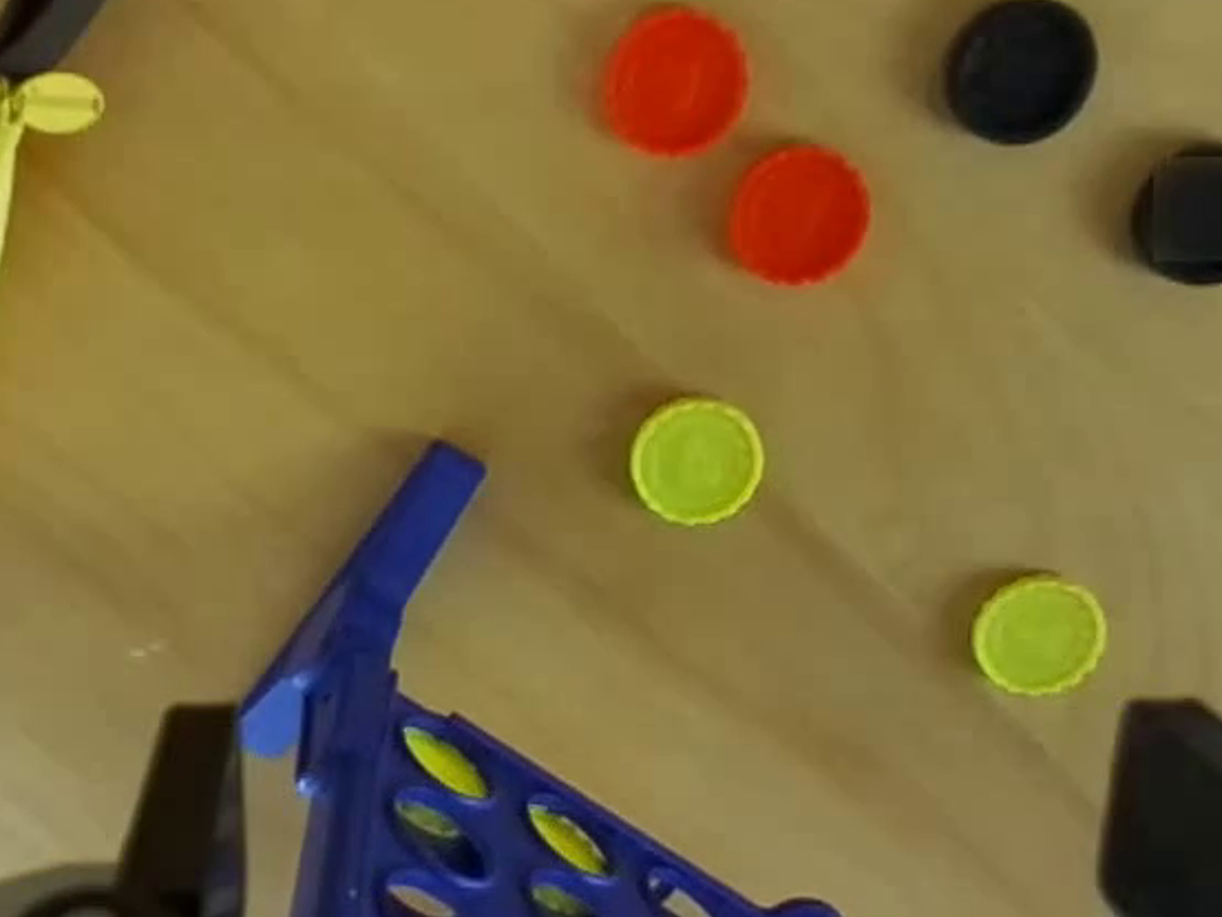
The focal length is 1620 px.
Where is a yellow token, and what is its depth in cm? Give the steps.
Pixel: (699, 447)
Edge pixels: (630, 461), (763, 461)
Apparent span = 763 - 630 = 133 px
Real span ≈ 3.2 cm
Depth = focal length × real span / apparent span = 1620 × 3.2 / 133 = 39.0 cm
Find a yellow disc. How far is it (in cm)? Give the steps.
Pixel: (1044, 624)
Edge pixels: (973, 635), (1105, 635)
Apparent span = 1105 - 973 = 132 px
Real span ≈ 3.3 cm
Depth = focal length × real span / apparent span = 1620 × 3.3 / 132 = 40.5 cm
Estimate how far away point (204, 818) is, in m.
0.133
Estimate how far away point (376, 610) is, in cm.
39.0
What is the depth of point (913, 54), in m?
0.362
